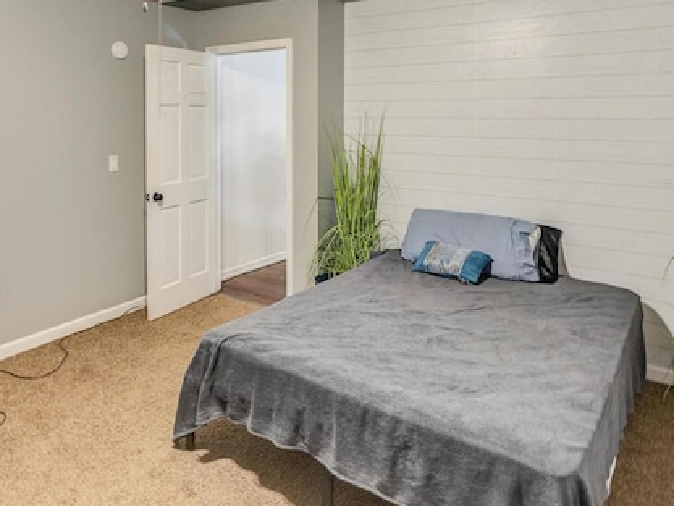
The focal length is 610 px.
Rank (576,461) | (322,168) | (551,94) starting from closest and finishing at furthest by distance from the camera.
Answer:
(576,461)
(551,94)
(322,168)

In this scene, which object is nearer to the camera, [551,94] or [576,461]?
[576,461]

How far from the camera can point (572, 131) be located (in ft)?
12.4

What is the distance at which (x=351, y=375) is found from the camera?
2.24 metres

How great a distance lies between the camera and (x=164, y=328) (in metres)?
4.25

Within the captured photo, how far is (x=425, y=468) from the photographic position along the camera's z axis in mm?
1985

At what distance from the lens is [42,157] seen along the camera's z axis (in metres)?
3.70

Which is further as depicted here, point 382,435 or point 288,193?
point 288,193

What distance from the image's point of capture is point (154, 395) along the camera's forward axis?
3223mm

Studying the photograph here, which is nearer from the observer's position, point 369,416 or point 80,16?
point 369,416

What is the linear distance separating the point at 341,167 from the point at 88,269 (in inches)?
76.4

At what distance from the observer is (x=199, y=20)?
15.7 feet

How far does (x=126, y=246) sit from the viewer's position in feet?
14.5

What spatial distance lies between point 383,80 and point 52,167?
2.35 metres

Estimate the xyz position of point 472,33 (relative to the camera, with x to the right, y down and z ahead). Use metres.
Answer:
(0.85, -1.40, 4.01)

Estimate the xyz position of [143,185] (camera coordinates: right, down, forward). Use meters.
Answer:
(-1.46, -0.51, 4.50)

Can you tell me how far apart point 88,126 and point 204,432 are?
2.28 m

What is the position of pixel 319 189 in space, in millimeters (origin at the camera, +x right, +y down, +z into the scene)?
(-137, -459, 4482)

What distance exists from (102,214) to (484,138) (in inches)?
104

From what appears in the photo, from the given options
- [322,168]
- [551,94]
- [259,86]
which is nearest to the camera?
[551,94]

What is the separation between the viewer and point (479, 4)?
3961 millimetres

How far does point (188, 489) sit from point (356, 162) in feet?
9.07

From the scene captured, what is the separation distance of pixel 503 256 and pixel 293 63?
6.58 ft
